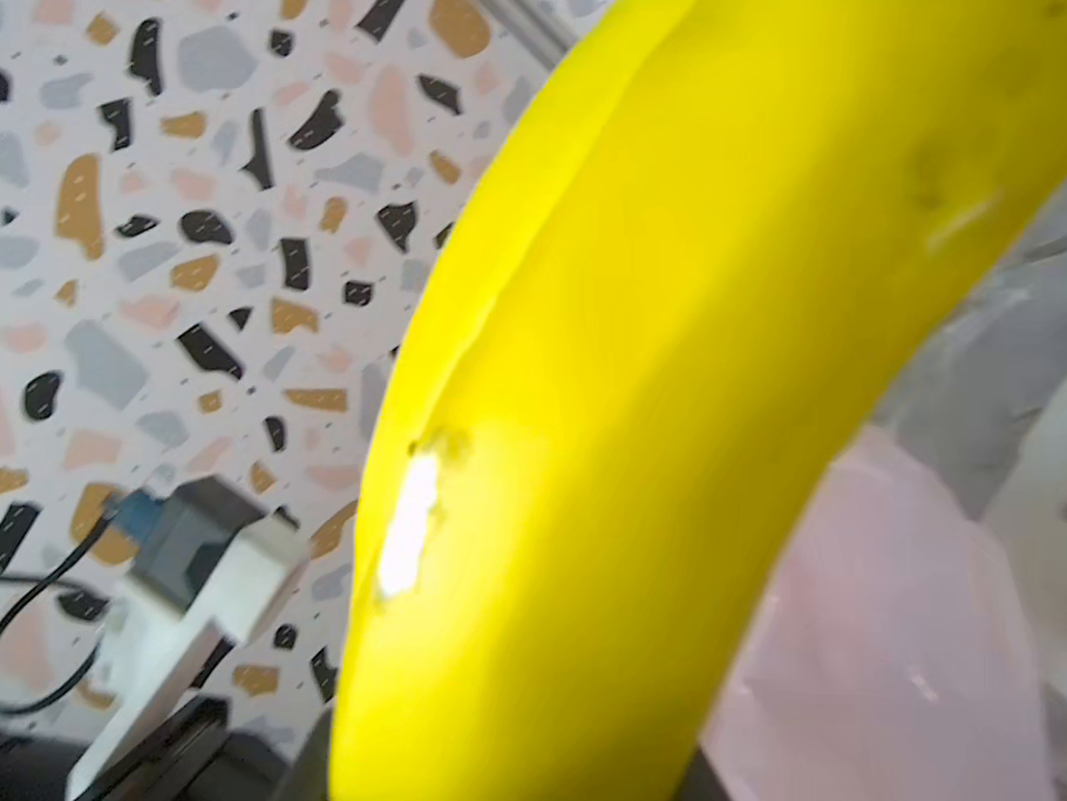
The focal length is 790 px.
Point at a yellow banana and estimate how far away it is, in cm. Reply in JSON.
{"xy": [911, 2], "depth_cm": 5.4}
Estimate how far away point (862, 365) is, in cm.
6.3
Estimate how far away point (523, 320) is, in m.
0.062
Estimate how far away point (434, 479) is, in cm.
6.5
